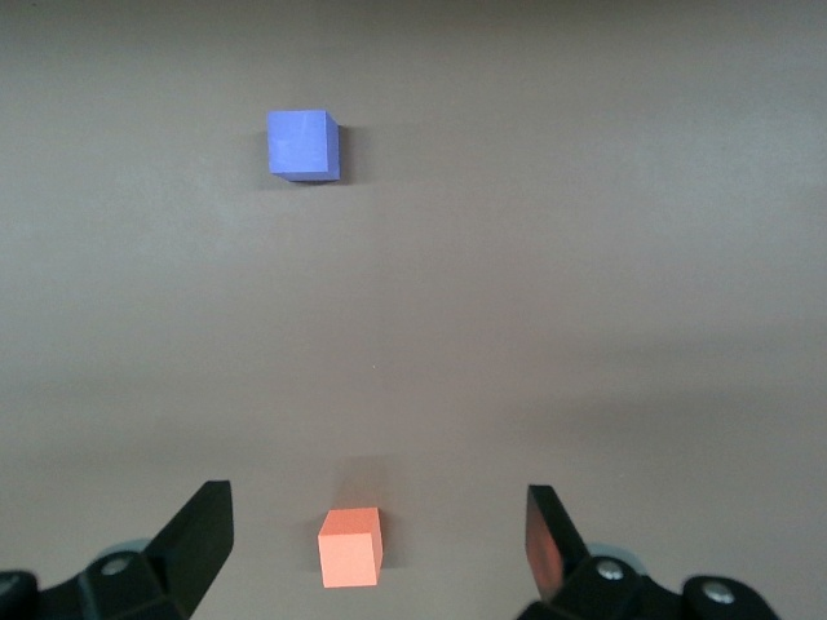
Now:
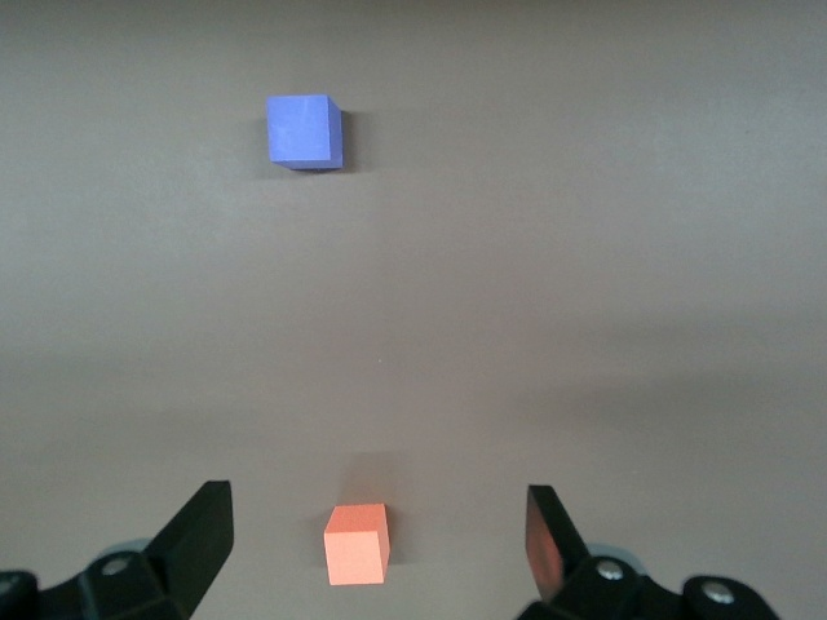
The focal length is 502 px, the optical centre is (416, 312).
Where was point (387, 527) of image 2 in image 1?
[380, 530]
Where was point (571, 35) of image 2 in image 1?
[557, 56]
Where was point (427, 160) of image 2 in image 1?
[420, 173]
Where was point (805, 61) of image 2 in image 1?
[775, 83]
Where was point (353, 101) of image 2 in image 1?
[350, 116]
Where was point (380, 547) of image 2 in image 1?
[374, 549]
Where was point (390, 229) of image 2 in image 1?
[385, 238]
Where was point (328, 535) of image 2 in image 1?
[322, 538]
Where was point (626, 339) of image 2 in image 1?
[611, 345]
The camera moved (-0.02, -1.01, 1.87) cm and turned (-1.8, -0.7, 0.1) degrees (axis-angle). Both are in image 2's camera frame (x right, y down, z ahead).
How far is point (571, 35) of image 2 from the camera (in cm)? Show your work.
Same point in image 1: (557, 56)
Lens distortion: small
With the camera's turn undone = (557, 56) rotated by (1.8, 0.7, -0.1) degrees = (566, 35)
Parallax in x = 566 - 571 = -5 px, too small to triangulate
Depth by eye ≈ 50.6 cm
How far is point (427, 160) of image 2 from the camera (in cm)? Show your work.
Same point in image 1: (420, 173)
Lens distortion: small
With the camera's turn undone = (420, 173) rotated by (1.8, 0.7, -0.1) degrees = (426, 156)
Parallax in y = 156 - 160 = -4 px, too small to triangulate
Depth by eye ≈ 53.3 cm
